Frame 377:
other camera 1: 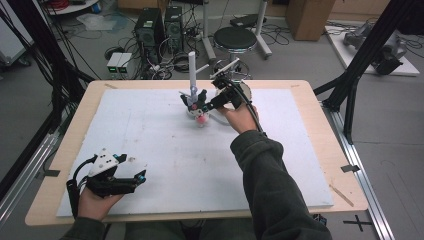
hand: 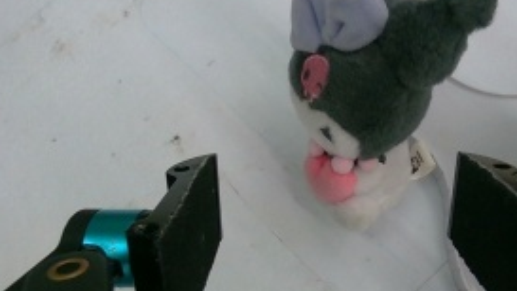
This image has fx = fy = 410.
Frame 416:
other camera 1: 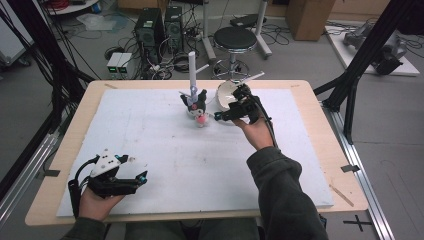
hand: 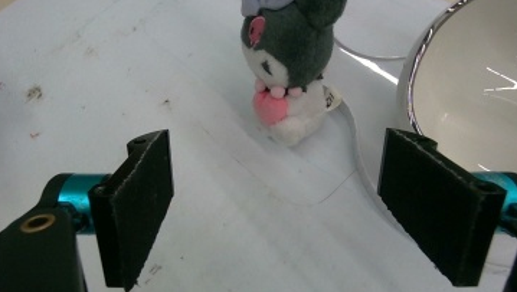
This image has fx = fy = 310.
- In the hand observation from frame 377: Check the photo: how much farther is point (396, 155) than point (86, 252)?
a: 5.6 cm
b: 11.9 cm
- b
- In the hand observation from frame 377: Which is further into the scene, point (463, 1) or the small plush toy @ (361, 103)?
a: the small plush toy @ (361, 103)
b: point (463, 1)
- a
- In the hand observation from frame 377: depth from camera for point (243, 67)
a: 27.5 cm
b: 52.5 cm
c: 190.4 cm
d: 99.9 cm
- a
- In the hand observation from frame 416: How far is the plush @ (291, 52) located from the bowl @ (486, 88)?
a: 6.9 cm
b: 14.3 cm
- b
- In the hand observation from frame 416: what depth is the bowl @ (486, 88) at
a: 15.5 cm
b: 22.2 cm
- b
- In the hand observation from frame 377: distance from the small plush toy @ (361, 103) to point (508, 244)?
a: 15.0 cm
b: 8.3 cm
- b
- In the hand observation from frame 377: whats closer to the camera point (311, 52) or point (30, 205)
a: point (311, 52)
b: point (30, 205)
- a
